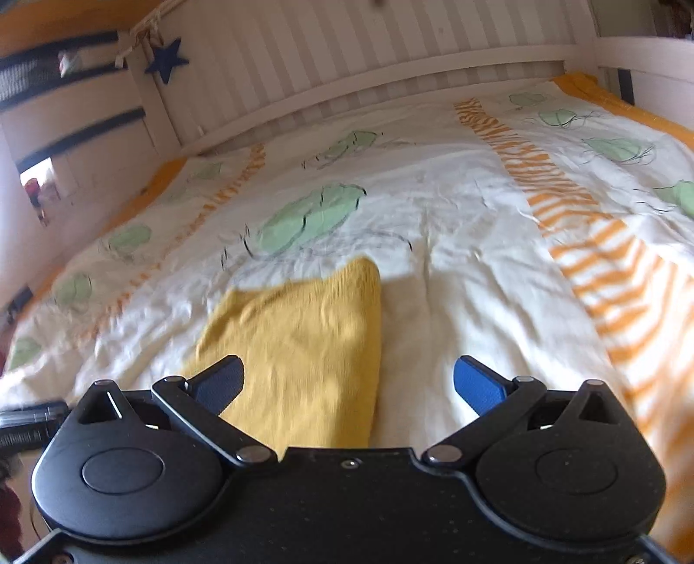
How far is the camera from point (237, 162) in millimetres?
1187

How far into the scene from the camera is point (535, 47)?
0.804m

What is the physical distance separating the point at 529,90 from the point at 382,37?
0.571 meters

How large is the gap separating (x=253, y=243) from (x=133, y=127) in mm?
1103

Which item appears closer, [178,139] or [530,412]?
[530,412]

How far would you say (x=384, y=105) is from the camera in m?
1.089

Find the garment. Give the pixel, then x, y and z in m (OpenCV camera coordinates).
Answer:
(303, 342), at (-0.040, 0.047, 0.264)

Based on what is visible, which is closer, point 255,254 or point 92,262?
point 255,254

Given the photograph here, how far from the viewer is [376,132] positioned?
97.2 centimetres

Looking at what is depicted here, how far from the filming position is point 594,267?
0.237 metres

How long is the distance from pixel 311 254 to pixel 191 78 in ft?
4.278

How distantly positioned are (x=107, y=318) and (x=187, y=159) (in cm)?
97.9

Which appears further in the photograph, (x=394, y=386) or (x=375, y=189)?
(x=375, y=189)

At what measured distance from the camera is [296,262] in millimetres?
463

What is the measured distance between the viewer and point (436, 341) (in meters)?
0.254

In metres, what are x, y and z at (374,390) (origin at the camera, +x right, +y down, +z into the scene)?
(0.017, 0.076, 0.226)

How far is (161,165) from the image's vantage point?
122.6 cm

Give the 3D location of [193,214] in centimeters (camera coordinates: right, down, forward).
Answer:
(-49.0, -21.9, 90.8)

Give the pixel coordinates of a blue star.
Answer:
(167, 59)
